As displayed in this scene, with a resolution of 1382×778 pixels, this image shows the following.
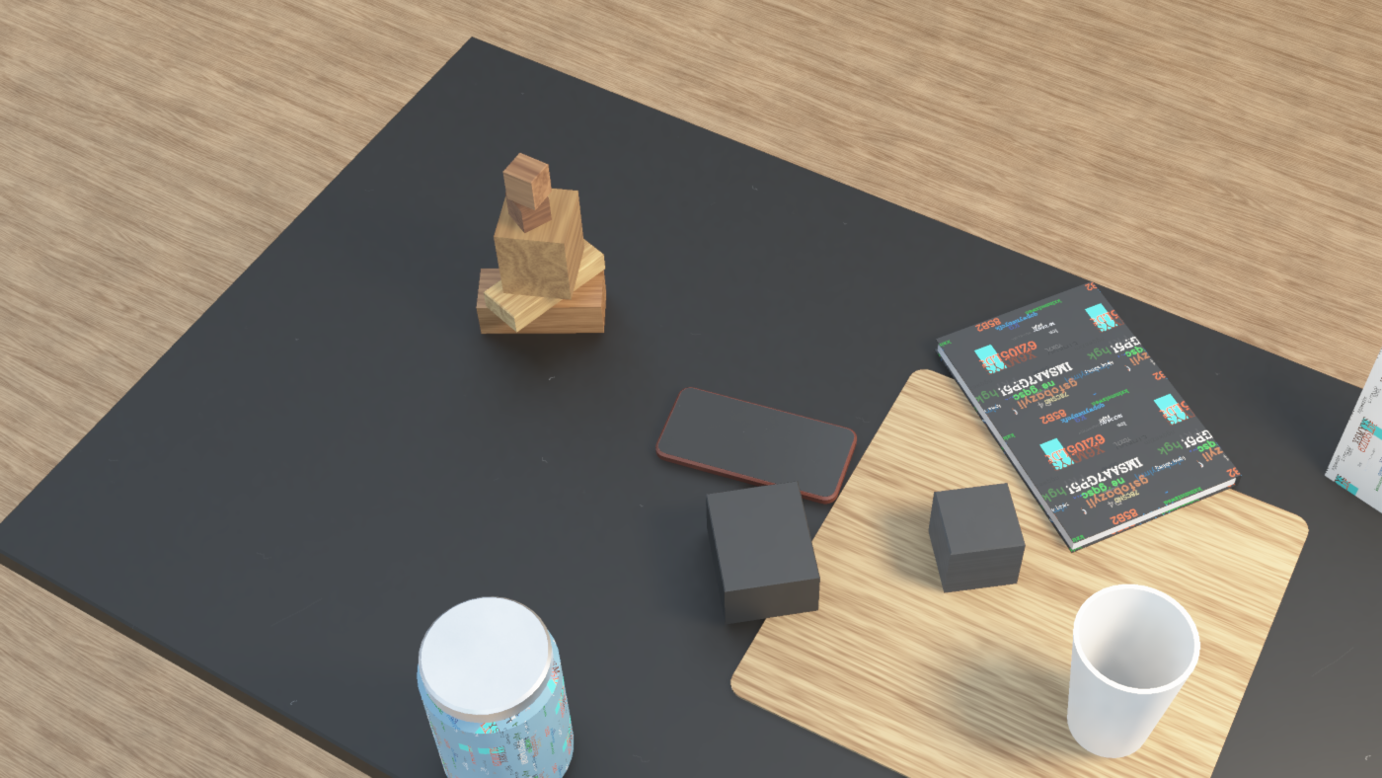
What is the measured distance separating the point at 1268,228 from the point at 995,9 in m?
0.542

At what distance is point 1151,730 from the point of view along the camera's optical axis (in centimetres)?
115.0

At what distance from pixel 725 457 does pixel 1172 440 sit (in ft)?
1.080

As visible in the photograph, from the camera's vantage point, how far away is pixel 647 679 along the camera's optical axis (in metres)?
1.220

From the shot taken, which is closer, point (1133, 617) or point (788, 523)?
point (1133, 617)

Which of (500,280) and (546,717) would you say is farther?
(500,280)

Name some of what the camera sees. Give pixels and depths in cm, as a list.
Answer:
- cup (1131, 656): 117.0 cm
- block (527, 181): 127.9 cm

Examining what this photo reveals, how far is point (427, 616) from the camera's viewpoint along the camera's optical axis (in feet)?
4.118

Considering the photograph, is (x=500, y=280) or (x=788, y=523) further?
(x=500, y=280)

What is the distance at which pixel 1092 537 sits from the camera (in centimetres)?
126.9

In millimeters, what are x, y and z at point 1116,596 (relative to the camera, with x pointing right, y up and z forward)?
(270, -132, 1127)

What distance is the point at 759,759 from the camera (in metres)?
1.181

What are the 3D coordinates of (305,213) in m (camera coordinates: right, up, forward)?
(-0.324, 0.147, 1.496)

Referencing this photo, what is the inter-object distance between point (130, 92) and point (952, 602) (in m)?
1.738

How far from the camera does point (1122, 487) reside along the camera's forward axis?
1.286m

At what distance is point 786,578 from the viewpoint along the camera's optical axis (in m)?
1.211

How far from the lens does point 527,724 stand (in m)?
1.083

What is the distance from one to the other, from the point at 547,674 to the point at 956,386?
0.441 m
